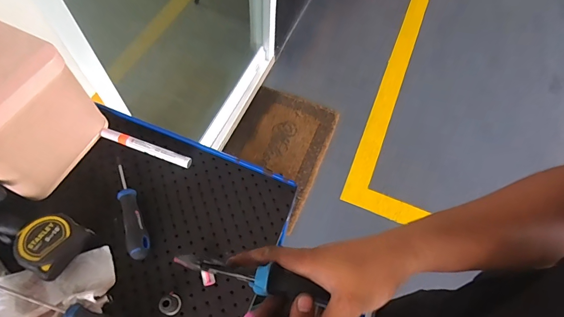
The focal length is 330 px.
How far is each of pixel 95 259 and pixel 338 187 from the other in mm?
1193

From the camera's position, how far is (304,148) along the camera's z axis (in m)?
1.564

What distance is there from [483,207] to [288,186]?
248 millimetres

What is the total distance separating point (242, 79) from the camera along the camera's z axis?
1.732 meters

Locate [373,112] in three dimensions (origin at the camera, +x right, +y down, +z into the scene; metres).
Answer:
(0.439, -0.219, 1.606)

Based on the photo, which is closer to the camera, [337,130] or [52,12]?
[52,12]

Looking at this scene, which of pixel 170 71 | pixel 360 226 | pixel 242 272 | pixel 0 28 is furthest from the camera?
pixel 170 71

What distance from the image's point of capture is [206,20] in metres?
1.892

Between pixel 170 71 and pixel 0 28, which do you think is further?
pixel 170 71

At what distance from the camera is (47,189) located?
1.466 feet

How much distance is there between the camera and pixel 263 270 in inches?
12.72

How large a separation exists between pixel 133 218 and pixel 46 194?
0.128 m

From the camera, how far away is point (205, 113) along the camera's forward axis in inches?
63.71

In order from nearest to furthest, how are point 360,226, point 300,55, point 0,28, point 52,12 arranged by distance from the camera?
1. point 0,28
2. point 52,12
3. point 360,226
4. point 300,55

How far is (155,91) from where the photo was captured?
152.7cm

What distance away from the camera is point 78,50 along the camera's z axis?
615 mm

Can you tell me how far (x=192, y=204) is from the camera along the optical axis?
0.474 meters

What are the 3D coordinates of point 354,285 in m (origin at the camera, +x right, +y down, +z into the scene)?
(0.064, 0.111, 0.292)

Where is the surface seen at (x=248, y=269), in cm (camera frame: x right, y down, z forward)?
(-3.3, 11.0, 33.1)

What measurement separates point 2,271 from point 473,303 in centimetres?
53.0

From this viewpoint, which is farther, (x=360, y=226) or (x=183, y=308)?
(x=360, y=226)

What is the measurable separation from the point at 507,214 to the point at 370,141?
49.04 inches

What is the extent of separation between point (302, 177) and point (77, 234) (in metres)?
1.151
